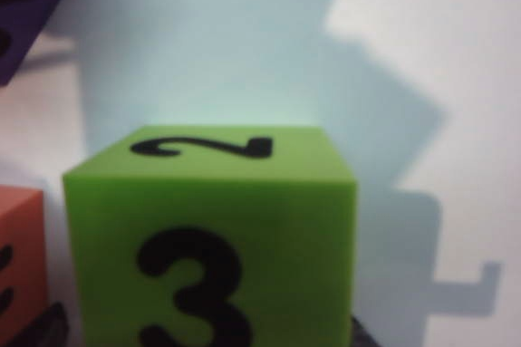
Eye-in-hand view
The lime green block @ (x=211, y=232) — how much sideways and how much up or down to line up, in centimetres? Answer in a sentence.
0.5cm to the right and 3.5cm up should do it.
